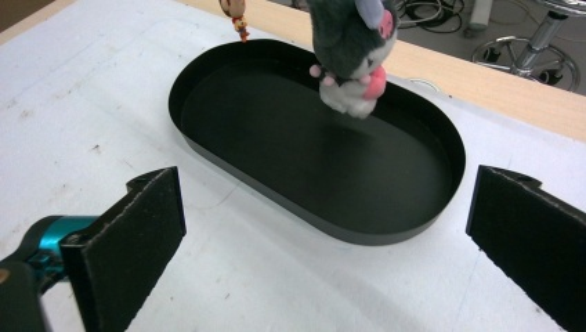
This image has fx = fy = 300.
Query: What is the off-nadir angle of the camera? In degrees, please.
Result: 32°
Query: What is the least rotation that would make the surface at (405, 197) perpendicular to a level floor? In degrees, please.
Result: 89°
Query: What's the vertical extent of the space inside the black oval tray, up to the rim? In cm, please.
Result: 3cm
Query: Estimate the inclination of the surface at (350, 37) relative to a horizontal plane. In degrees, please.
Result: 68°
